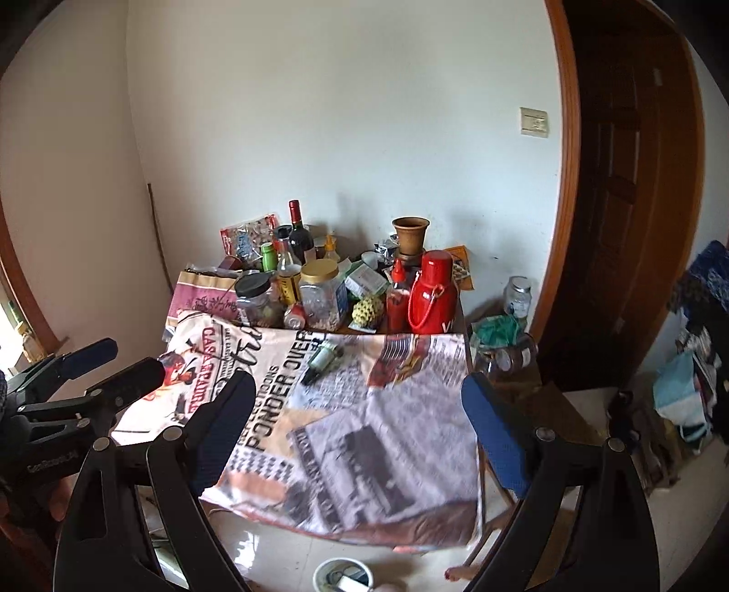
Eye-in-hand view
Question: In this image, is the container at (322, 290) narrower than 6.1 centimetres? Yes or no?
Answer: No

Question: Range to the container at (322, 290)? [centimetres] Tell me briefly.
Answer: The z-distance from the camera to the container at (322, 290) is 62.7 centimetres.

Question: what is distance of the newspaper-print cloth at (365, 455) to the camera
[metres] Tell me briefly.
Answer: From where the picture was taken, the newspaper-print cloth at (365, 455) is about 0.400 metres away.

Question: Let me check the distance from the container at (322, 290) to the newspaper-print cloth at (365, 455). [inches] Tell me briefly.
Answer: As the crow flies, the container at (322, 290) to the newspaper-print cloth at (365, 455) is 14.3 inches.

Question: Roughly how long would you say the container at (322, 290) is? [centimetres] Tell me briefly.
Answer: The estimated length of the container at (322, 290) is 17.3 centimetres.

